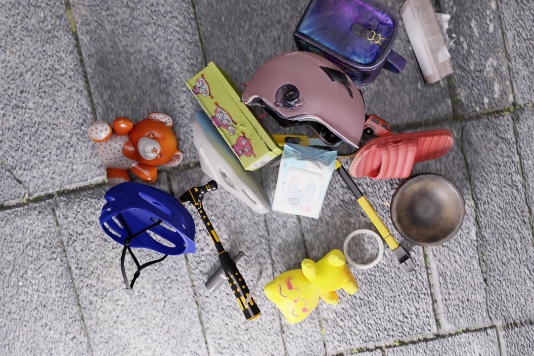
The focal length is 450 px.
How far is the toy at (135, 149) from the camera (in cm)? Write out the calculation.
Edges: (97, 153), (177, 140)
Physical size parallel to the image plane: about 17.5 cm
Size in the image = sqrt((177 - 97)^2 + (153 - 140)^2) = 81 px
Depth = focal length * physical size / size in the image = 450 * 17.5 / 81 = 97.2 cm
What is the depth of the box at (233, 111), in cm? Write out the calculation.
Edges: (200, 71), (266, 164)
Physical size parallel to the image plane: about 23.9 cm
Size in the image = sqrt((266 - 200)^2 + (164 - 71)^2) = 114 px
Depth = focal length * physical size / size in the image = 450 * 23.9 / 114 = 94.3 cm
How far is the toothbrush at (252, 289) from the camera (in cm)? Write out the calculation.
Edges: (262, 274), (244, 305)
Physical size parallel to the image plane: about 7.7 cm
Size in the image = sqrt((262 - 244)^2 + (305 - 274)^2) = 36 px
Depth = focal length * physical size / size in the image = 450 * 7.7 / 36 = 96.2 cm
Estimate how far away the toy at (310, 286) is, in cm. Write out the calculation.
Edges: (266, 297), (346, 260)
Physical size parallel to the image plane: about 19.5 cm
Size in the image = sqrt((346 - 266)^2 + (297 - 260)^2) = 88 px
Depth = focal length * physical size / size in the image = 450 * 19.5 / 88 = 99.7 cm
